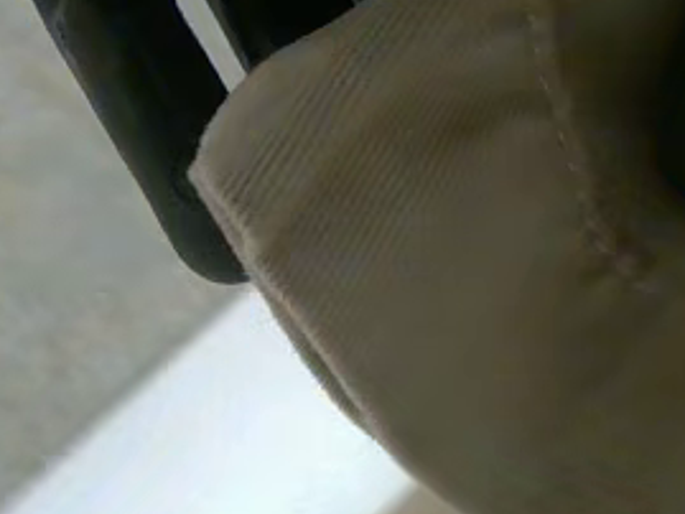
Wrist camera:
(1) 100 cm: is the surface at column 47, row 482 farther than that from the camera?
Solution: no
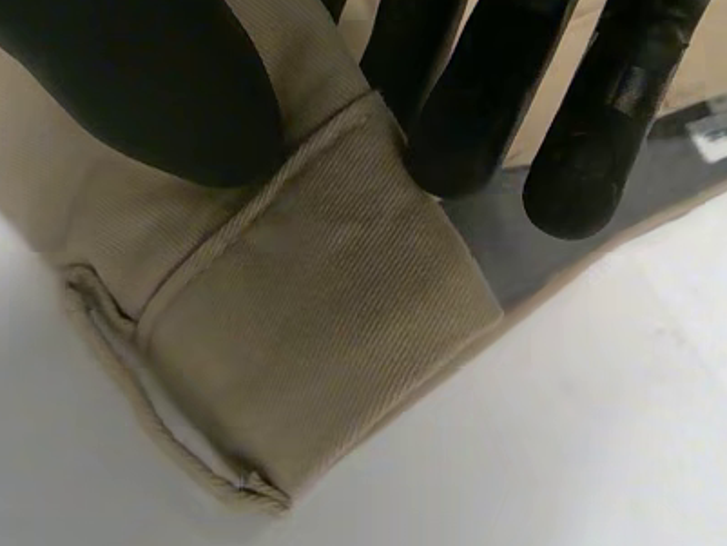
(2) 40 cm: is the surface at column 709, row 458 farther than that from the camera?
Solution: no
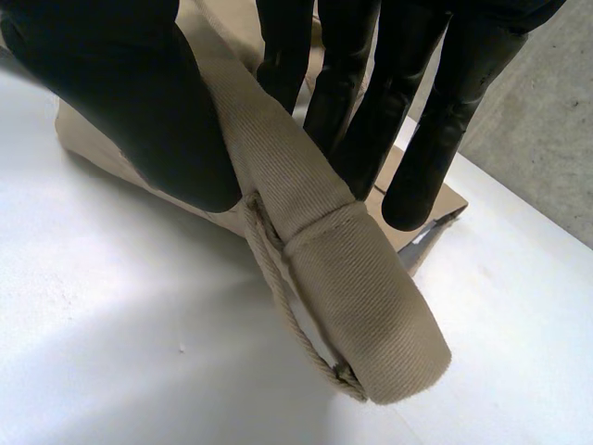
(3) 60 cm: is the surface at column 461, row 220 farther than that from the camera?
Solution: no
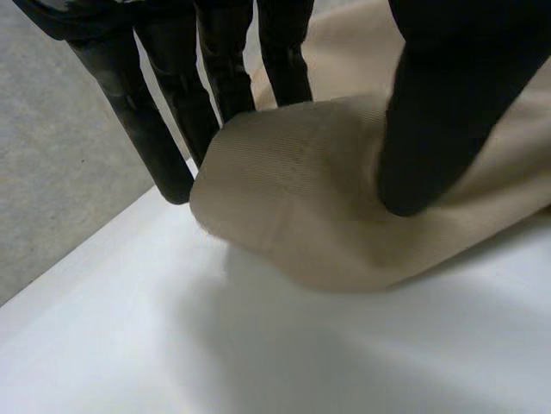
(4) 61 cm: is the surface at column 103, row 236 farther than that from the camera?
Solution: no
